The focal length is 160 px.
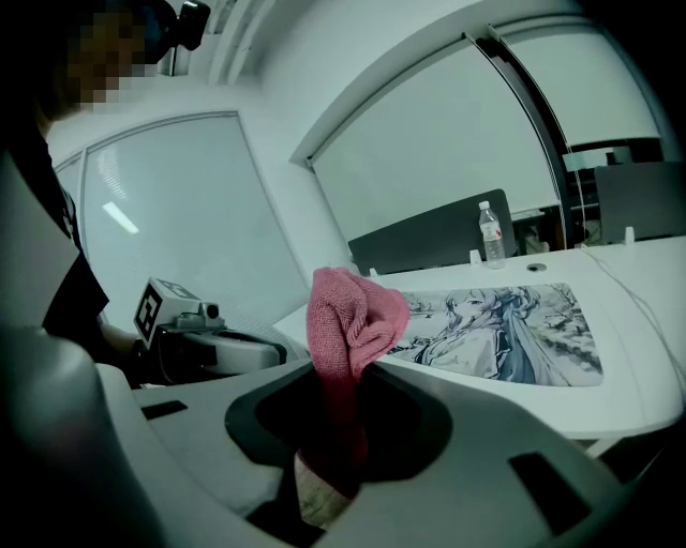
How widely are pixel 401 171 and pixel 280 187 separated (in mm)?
799

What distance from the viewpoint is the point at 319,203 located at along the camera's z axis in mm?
1196

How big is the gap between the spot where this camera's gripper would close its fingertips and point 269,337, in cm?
94.9

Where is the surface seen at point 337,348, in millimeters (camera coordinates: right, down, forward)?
(-3, 41, 86)

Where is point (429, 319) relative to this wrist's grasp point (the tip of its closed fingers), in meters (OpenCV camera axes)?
(0.234, 0.063, 0.282)

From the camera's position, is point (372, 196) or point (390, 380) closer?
point (390, 380)

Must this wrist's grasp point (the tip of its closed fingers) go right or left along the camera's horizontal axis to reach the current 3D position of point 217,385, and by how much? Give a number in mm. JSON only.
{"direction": "left", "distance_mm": 48}

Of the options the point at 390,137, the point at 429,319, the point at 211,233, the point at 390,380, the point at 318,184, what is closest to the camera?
the point at 390,380

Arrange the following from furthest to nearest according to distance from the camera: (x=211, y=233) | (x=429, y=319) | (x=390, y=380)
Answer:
(x=211, y=233) → (x=429, y=319) → (x=390, y=380)

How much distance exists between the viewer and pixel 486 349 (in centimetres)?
22.4

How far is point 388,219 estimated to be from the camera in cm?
93.6

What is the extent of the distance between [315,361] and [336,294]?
0.133ft

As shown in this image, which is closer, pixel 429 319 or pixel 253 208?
pixel 429 319

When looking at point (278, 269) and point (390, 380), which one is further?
point (278, 269)

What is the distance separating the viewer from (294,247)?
1.042 m

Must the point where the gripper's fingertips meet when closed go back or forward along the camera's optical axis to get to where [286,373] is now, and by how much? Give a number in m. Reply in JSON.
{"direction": "back", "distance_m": 0.028}

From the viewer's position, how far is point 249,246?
887mm

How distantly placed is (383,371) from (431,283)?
1.916ft

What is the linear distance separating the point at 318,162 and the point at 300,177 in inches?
7.12

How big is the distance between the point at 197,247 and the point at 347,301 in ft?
3.373

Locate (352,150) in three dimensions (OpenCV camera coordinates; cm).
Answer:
(5.7, -79.0, 86.8)

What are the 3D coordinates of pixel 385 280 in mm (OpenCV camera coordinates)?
(218, 28, 816)

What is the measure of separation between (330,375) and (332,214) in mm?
1281

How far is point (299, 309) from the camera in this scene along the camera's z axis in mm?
954

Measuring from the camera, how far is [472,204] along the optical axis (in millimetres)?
462

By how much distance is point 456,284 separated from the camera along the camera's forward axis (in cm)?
47.8

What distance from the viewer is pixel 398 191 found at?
81.4 centimetres
